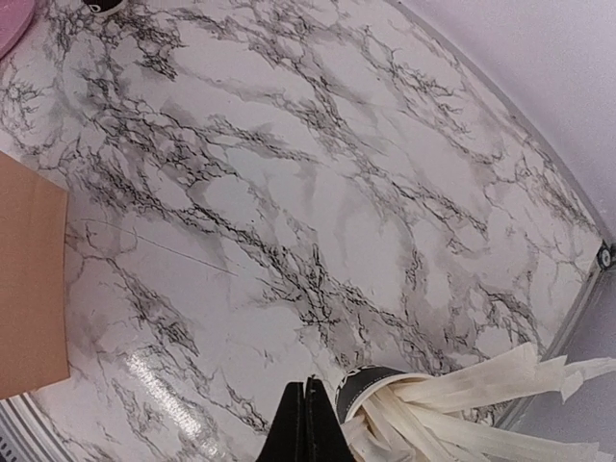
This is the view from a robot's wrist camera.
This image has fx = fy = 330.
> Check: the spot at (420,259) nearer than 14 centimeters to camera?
no
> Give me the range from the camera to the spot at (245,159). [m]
0.335 meters
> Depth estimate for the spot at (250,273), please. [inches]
12.3 inches
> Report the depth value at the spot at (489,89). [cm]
38.5 centimeters
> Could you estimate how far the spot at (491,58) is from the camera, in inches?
14.8 inches
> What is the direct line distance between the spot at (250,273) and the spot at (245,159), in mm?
117 millimeters
